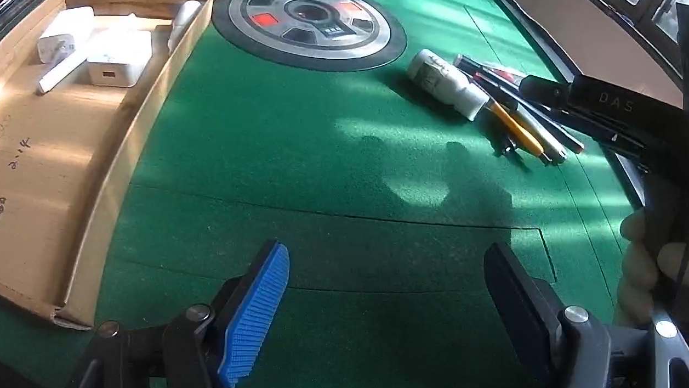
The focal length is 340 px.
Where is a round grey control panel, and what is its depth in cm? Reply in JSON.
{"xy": [309, 24], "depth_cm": 34.4}
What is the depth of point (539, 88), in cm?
21.8
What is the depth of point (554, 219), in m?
0.268
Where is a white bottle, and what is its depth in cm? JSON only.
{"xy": [447, 84], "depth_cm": 30.3}
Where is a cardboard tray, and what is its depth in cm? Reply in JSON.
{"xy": [118, 156], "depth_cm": 13.7}
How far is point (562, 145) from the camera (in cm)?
32.5
